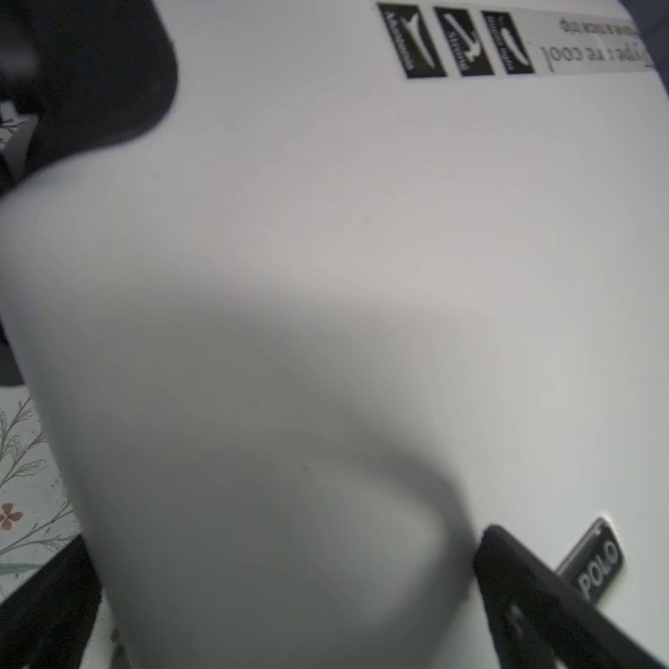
<question>If the frame were rotated by one half-turn, where would the black badge at pixel (406, 45) sit relative to the small dark badge at pixel (592, 565), left or right?</question>
<answer>right</answer>
<question>If the screen darkens row by row starting at the top, which of the black badge at pixel (406, 45) or the small dark badge at pixel (592, 565) goes dark first?</question>
<answer>the black badge</answer>
<question>With a dark bar growing down from the image's top, would the small dark badge at pixel (592, 565) stay uncovered longer than the black badge at pixel (406, 45)?</question>
<answer>yes</answer>
